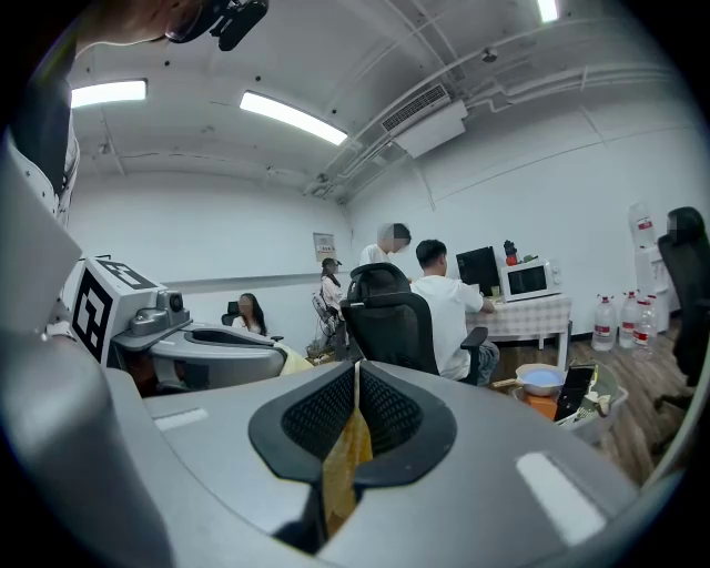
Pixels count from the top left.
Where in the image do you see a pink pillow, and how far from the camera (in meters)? I'd need a view that shows the pink pillow, and this one doesn't.
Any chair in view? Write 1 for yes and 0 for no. 1
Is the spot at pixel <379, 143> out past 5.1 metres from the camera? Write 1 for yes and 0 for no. 0
